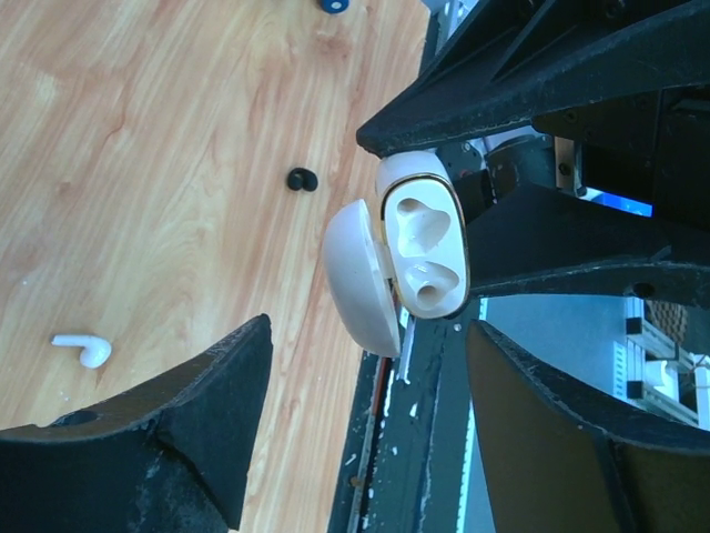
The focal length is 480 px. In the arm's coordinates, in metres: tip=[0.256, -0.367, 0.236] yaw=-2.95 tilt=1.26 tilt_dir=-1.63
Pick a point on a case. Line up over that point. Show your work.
Case: pixel (426, 249)
Going straight down, the gripper lands at: (367, 327)
Error right in the image ≈ -0.004 m
Error up in the image ≈ 0.016 m
Image right, in the arm's axes = (cos(yaw), sin(yaw)) = (cos(-2.95), sin(-2.95)) = (-0.982, -0.190)
Image up, in the arm's axes = (-sin(yaw), cos(yaw)) = (0.190, -0.982)
Move = error right · image right + error up · image up = -0.004 · (-0.982, -0.190) + 0.016 · (0.190, -0.982) = (0.007, -0.015) m
Goal = tip + move = (0.256, -0.367) + (0.007, -0.015) = (0.263, -0.382) m
Distance to move = √(0.007² + (-0.015)²) = 0.017 m
Lined up before moving (within 0.02 m)? 0.017 < 0.02, so yes
